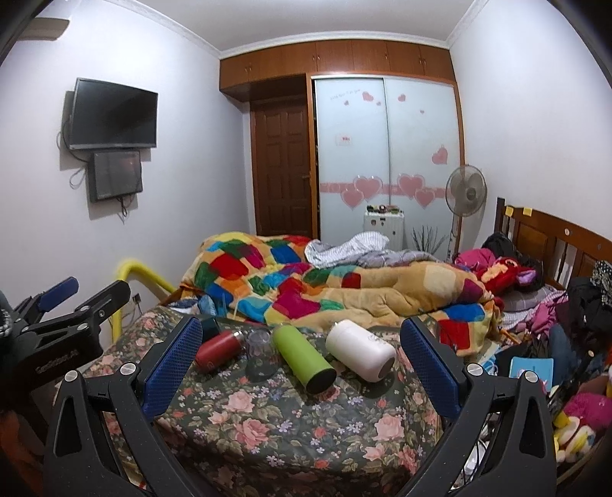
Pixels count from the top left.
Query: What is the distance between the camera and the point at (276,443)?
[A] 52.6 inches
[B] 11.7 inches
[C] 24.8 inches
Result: B
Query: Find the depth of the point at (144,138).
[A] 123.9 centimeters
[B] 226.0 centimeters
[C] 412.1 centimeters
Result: A
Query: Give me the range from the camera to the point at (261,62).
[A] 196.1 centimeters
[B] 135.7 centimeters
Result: A
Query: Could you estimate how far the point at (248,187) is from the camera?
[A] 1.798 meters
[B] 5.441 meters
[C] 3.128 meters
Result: C
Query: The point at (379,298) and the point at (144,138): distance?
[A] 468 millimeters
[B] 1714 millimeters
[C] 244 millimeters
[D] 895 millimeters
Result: B
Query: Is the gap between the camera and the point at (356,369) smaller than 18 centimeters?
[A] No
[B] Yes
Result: A
